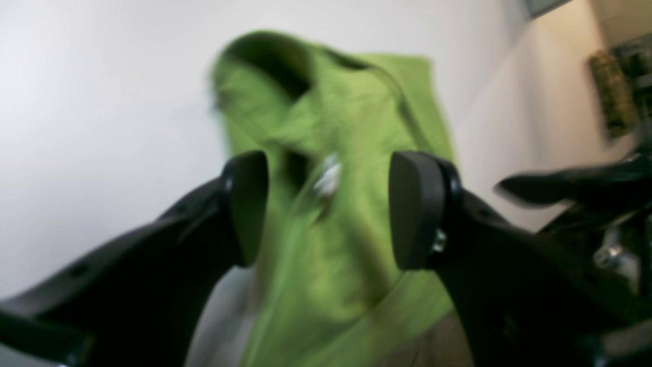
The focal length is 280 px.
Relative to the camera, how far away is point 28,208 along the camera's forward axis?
0.12m

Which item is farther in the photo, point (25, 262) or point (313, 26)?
point (313, 26)

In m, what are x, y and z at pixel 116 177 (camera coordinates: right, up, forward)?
(-0.107, 0.005, 0.137)

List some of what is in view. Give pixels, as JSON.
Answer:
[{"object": "T-shirt", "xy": [326, 215]}]

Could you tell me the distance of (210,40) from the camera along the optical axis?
17.3cm

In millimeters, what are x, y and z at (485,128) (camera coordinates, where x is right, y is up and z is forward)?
(167, 63, 300)

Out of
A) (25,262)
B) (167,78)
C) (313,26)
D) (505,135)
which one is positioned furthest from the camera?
(505,135)

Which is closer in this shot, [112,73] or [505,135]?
[112,73]

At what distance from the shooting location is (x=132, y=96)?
0.15 metres

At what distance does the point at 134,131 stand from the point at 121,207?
0.131ft

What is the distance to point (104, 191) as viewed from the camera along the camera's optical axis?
0.13 meters

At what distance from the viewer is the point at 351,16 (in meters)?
0.23

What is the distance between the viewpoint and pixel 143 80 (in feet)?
0.49

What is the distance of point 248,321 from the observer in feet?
0.50

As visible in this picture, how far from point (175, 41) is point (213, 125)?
0.05 metres

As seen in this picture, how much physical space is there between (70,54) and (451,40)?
0.32 meters

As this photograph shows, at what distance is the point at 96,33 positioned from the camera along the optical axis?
14.2cm

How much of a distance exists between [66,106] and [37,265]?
7.4 cm
